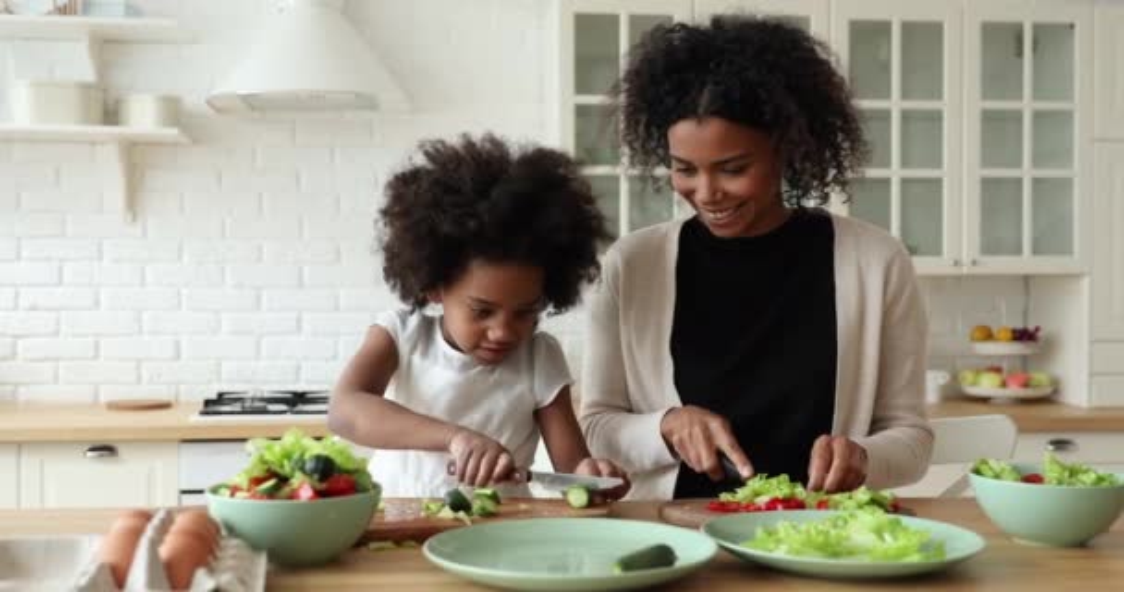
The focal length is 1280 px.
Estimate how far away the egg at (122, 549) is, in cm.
114.5
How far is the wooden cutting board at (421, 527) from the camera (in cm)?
153.8
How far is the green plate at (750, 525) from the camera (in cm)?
129.9
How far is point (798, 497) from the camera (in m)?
1.562
